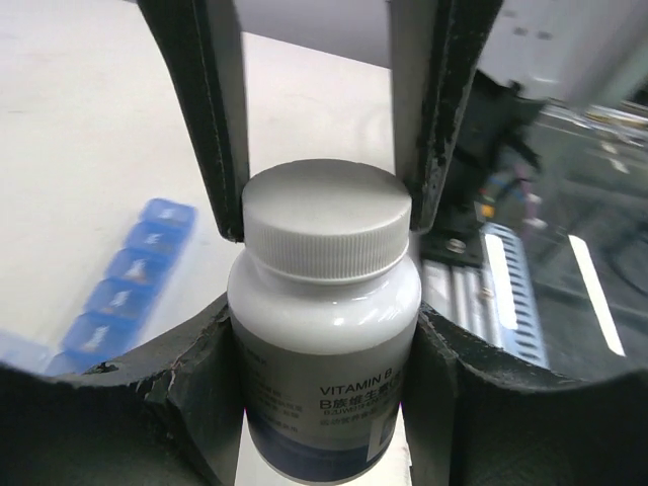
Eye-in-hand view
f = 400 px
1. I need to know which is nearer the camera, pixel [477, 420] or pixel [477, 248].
pixel [477, 420]
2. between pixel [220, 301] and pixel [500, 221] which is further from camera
pixel [500, 221]
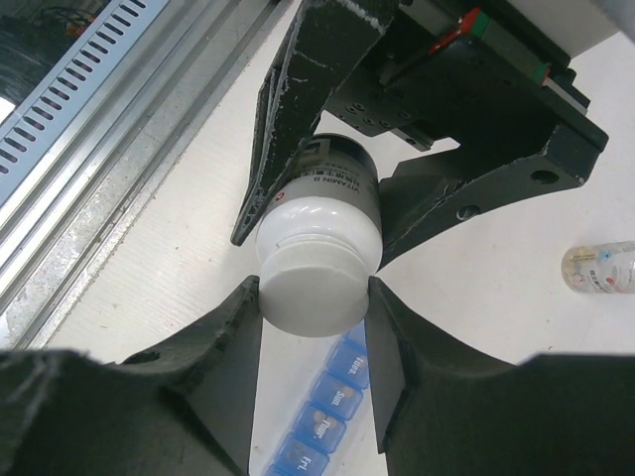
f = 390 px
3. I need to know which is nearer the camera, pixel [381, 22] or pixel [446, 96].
pixel [381, 22]
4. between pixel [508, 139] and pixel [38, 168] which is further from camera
pixel [38, 168]
